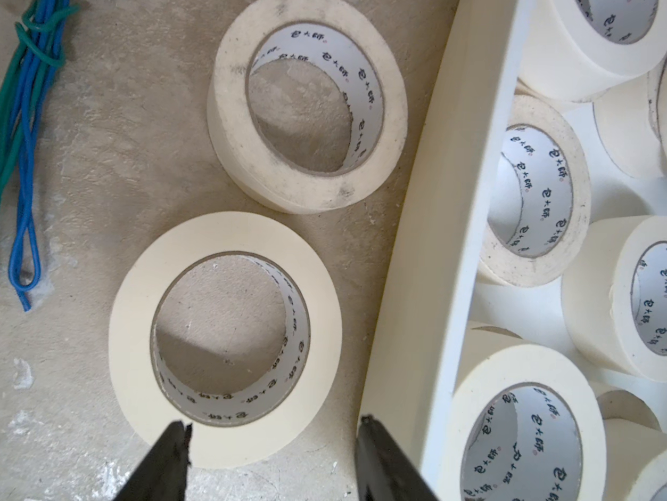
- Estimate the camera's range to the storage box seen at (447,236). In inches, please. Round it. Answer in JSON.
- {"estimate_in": 7}
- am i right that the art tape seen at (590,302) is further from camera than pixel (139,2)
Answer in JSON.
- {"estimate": true}
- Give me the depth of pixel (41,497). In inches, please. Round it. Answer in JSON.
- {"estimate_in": 6}
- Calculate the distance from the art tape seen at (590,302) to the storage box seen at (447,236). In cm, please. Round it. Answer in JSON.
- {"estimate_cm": 19}
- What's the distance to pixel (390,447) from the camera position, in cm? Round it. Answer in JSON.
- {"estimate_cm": 9}
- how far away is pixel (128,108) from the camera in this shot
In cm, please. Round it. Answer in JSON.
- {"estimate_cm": 18}
